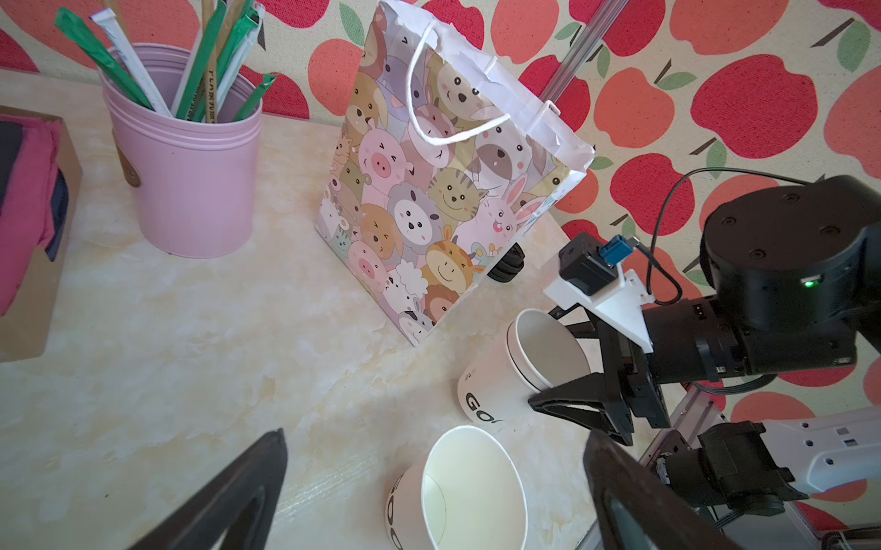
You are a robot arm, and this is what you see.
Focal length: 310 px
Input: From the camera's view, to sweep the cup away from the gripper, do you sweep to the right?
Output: yes
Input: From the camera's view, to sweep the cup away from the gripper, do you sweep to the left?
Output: no
